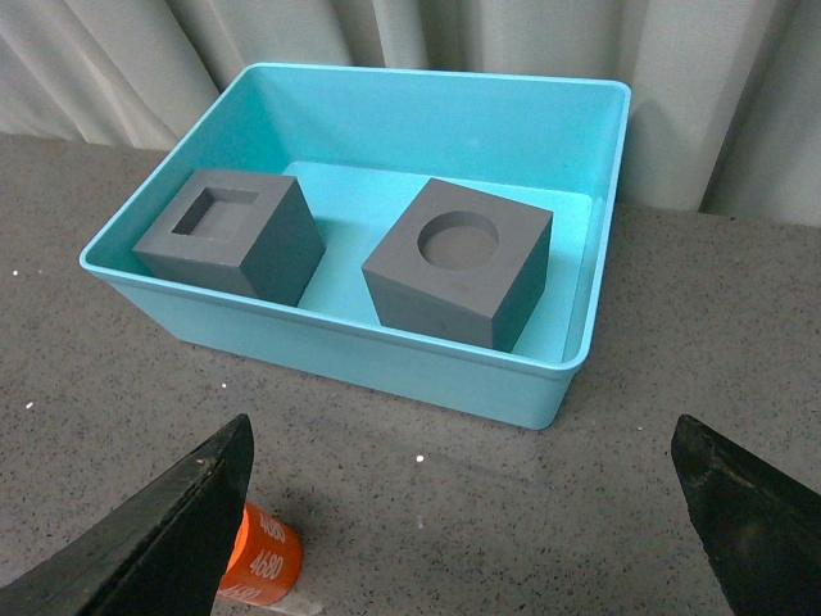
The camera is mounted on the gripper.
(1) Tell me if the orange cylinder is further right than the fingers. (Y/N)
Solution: N
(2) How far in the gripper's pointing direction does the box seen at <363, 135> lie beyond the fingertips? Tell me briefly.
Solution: Roughly 0.412 m.
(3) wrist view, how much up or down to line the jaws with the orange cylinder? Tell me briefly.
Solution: Roughly 0.164 m down.
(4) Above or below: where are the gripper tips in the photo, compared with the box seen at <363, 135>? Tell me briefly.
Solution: In the photo, the gripper tips are below the box seen at <363, 135>.
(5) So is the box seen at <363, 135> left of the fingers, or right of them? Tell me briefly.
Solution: Left!
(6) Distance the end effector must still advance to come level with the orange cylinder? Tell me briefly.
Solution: Around 0.083 m forward.
